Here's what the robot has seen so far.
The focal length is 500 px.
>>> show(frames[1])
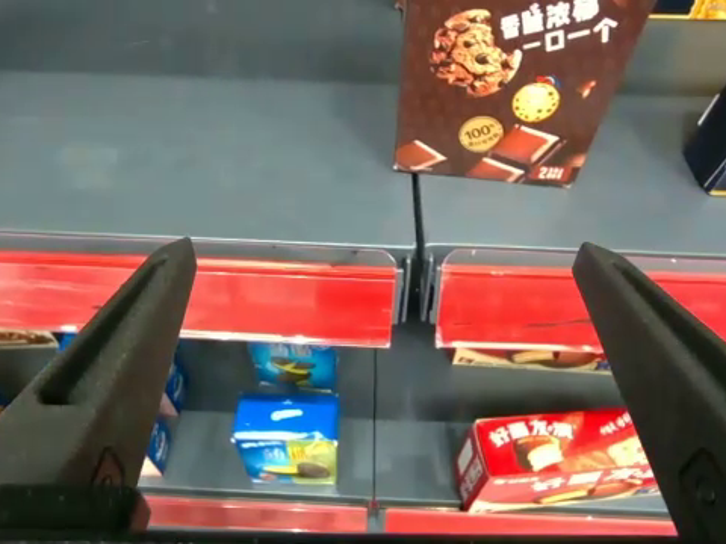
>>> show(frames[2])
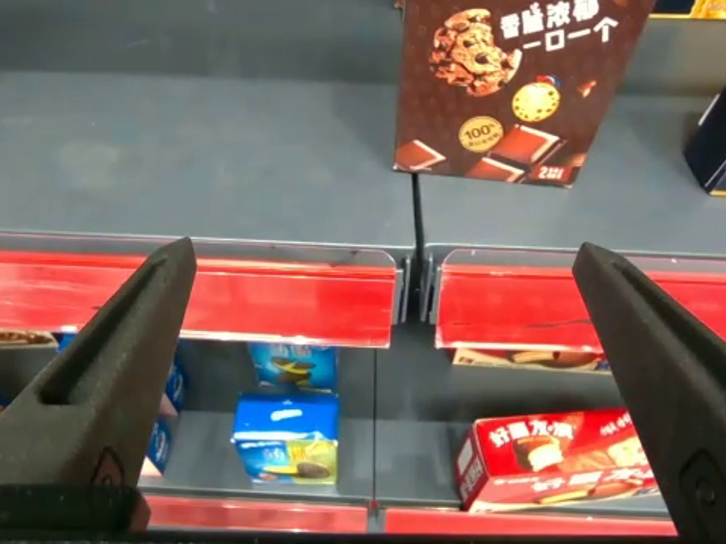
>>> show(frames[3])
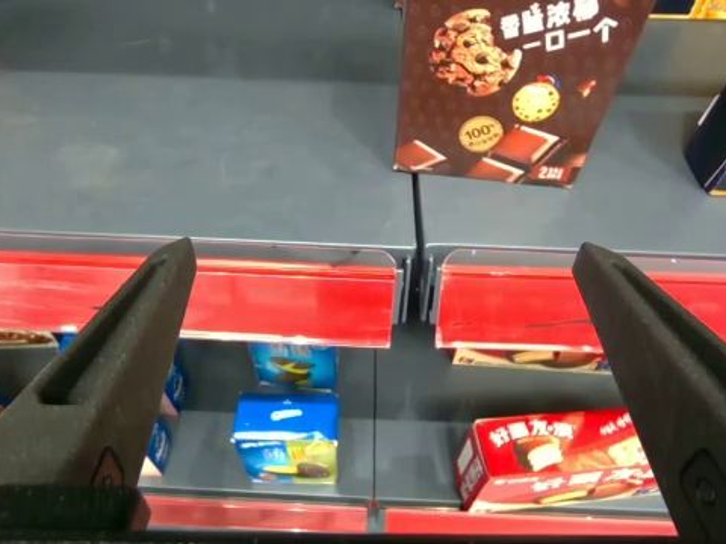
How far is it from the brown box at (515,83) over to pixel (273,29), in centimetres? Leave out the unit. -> 21.6
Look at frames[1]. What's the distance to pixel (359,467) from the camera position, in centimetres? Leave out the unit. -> 55.5
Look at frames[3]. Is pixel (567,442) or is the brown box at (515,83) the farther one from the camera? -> pixel (567,442)
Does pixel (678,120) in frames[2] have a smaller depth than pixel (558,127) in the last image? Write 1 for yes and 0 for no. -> 0
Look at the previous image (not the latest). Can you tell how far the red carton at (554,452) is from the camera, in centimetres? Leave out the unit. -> 46.1
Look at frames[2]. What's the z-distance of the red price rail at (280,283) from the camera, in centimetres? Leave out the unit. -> 21.8
